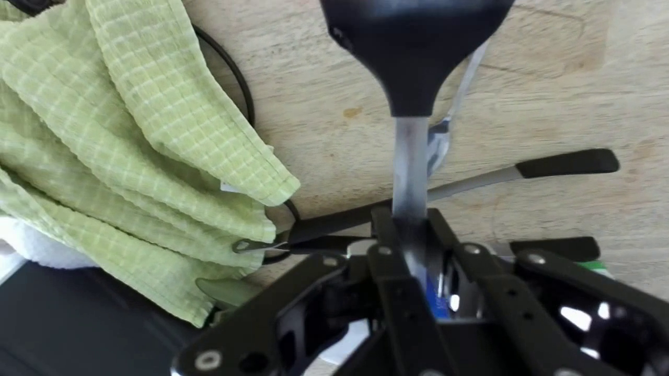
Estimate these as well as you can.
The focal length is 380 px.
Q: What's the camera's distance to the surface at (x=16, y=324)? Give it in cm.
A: 24.7 cm
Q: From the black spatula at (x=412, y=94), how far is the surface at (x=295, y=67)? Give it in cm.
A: 16.1 cm
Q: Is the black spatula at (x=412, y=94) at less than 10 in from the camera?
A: Yes
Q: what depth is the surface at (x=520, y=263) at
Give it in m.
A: 0.119 m
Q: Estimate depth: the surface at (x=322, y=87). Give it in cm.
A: 28.8 cm
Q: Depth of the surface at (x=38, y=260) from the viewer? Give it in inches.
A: 10.3 in
